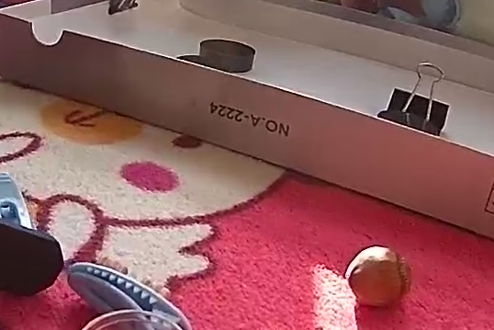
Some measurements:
- The grey shallow box at x=267, y=131 doesn't move. Which way, right or left, does the black binder clip need to travel in the image to reach it?
- left
- Tell me whether the black binder clip needs to go down or up in the image to reach the brown nut.
- down
- Looking at this image, is the grey shallow box at x=267, y=131 placed to the right or the left of the brown nut?
- left
- Tell me: is the brown nut closer to or farther from the camera than the black binder clip?
- closer
- Looking at the frame, which way is the brown nut from the grey shallow box at x=267, y=131, up or down?
- down
